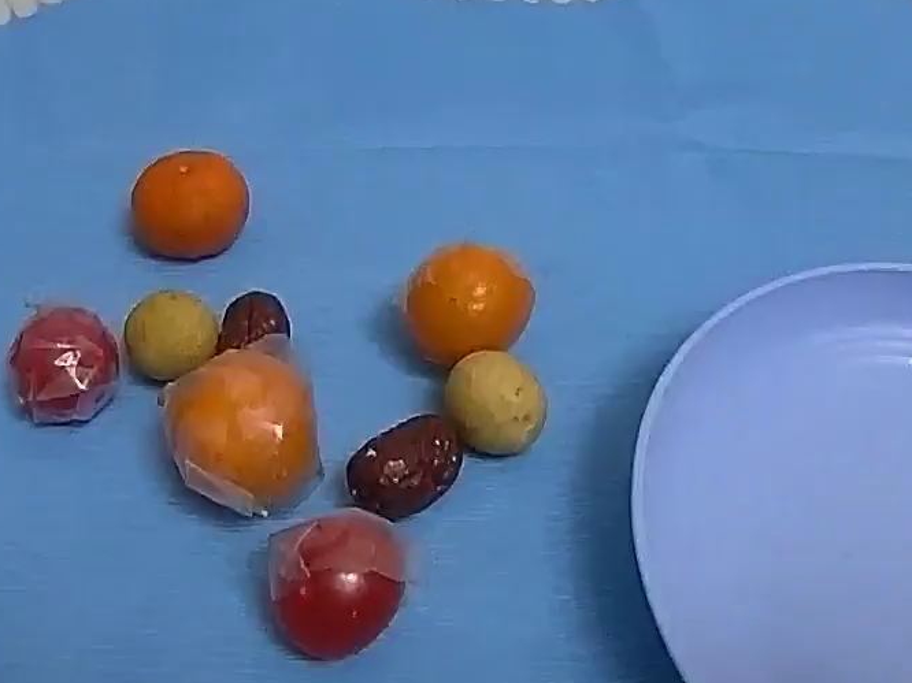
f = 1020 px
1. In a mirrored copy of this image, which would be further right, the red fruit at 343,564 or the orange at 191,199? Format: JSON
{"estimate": "the orange"}
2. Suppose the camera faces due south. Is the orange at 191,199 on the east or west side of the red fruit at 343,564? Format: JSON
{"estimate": "east"}
